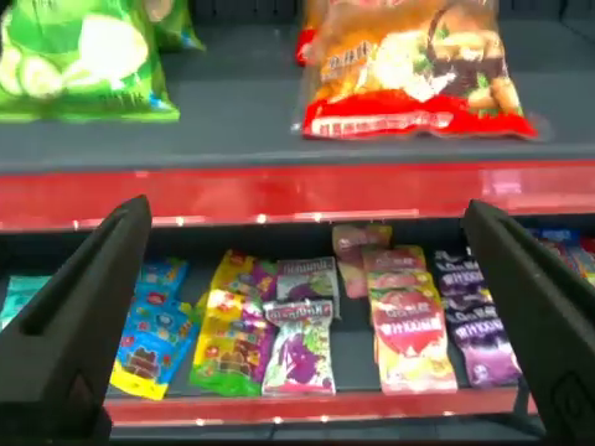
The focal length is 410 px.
> How far is the spot at (176, 377) from where the picture was taken?
Options: 270 mm | 587 mm | 124 mm
587 mm
> what is distance of the spot at (591, 148) to the camera
Options: 931 mm | 1610 mm | 539 mm | 312 mm
312 mm
> What's the camera depth reading for the spot at (206, 352)?
Options: 1159 mm | 2242 mm | 599 mm
599 mm
> What is the depth value of the spot at (253, 330)?
Options: 1058 mm | 636 mm | 1759 mm
636 mm
> The spot at (371, 217) is how far from the camera?
Options: 303 mm | 661 mm
303 mm
> In this picture, how far from the camera is the spot at (343, 79)?
Options: 314 mm | 76 mm | 154 mm | 641 mm
314 mm
